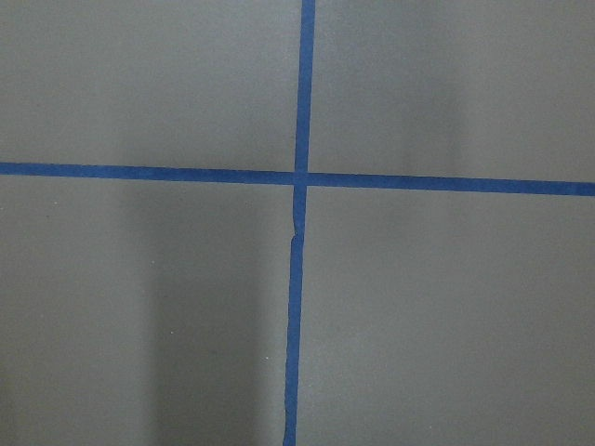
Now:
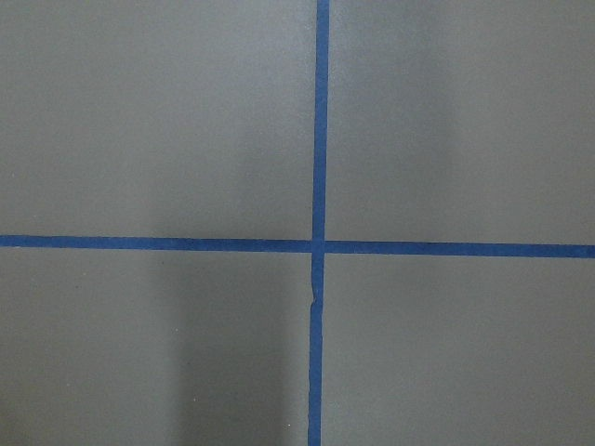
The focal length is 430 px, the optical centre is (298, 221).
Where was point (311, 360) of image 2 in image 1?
[291, 294]
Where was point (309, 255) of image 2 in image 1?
[291, 187]
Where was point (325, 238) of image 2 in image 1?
[308, 170]
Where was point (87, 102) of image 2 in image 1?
[55, 18]
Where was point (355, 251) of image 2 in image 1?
[339, 184]
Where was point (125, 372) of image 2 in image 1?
[100, 304]
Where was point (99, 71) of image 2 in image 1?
out of view
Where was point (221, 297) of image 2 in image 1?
[199, 230]
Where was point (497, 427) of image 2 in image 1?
[475, 363]
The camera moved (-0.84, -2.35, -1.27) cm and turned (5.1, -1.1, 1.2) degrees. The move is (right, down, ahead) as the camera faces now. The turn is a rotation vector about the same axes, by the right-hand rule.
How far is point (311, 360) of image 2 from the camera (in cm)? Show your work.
Match in image 1: (291, 294)
Lens distortion: small
Corrected for the turn = (291, 294) rotated by (-5.1, 1.1, -1.2) degrees = (301, 334)
Parallax in y = 334 - 360 = -26 px
Pixels from centre = 334 - 221 = 113 px
Depth = (focal length × move down - pixels from centre × move ahead) / parallax = (430 × (-2.35) - 113 × (-1.27)) / (-26) = (-1010.5 - (-143.51)) / (-26) = -866.99 / (-26) = 33.3 cm
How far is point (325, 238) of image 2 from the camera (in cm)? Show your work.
Match in image 1: (308, 170)
Lens distortion: small
Corrected for the turn = (308, 170) rotated by (-5.1, 1.1, -1.2) degrees = (316, 208)
Parallax in y = 208 - 238 = -30 px
Pixels from centre = 208 - 221 = -13 px
Depth = (focal length × move down - pixels from centre × move ahead) / parallax = (430 × (-2.35) - (-13) × (-1.27)) / (-30) = (-1010.5 - 16.51) / (-30) = -1027.01 / (-30) = 34.2 cm
